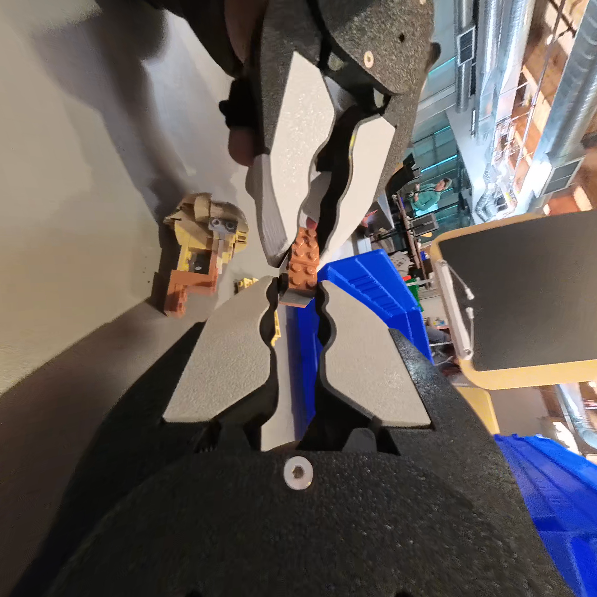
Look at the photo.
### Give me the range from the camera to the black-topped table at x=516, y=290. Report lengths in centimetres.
51.0

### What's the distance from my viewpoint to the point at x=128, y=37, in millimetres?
172

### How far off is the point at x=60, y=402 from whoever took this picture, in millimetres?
100

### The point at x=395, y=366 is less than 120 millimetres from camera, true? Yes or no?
Yes

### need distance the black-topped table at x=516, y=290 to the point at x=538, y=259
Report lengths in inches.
3.1

